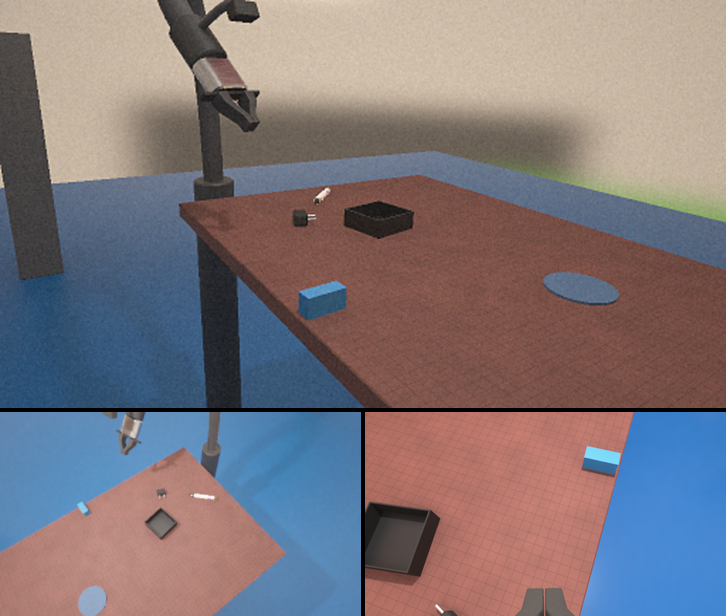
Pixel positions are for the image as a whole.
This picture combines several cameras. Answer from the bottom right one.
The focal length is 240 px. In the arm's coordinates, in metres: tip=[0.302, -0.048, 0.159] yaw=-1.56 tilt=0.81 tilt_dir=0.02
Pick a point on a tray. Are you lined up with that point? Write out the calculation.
Tray: at (398, 538)
Going straight down, the gripper lands at: (547, 608)
Error right in the image ≈ -0.220 m
Error up in the image ≈ 0.102 m
Image right, in the arm's axes = (cos(yaw), sin(yaw)) = (cos(-1.56), sin(-1.56)) = (0.011, -1.000)
Image up, in the arm's axes = (-sin(yaw), cos(yaw)) = (1.000, 0.011)
Move = error right * image right + error up * image up = -0.220 * (0.011, -1.000) + 0.102 * (1.000, 0.011) = (0.100, 0.221) m
Goal = tip + move = (0.302, -0.048) + (0.100, 0.221) = (0.402, 0.173) m
Length of the move = sqrt(0.100^2 + 0.221^2) = 0.243 m
Lined up (within 0.02 m)? 0.243 >= 0.02, so no
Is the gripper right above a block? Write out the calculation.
Block: at (601, 460)
Going straight down, the gripper lands at: (547, 608)
Error right in the image ≈ 0.089 m
Error up in the image ≈ 0.215 m
Image right, in the arm's axes = (cos(yaw), sin(yaw)) = (cos(-1.56), sin(-1.56)) = (0.011, -1.000)
Image up, in the arm's axes = (-sin(yaw), cos(yaw)) = (1.000, 0.011)
Move = error right * image right + error up * image up = 0.089 * (0.011, -1.000) + 0.215 * (1.000, 0.011) = (0.216, -0.087) m
Goal = tip + move = (0.302, -0.048) + (0.216, -0.087) = (0.518, -0.135) m
Length of the move = sqrt(0.216^2 + (-0.087)^2) = 0.233 m
Lined up (within 0.02 m)? 0.233 >= 0.02, so no
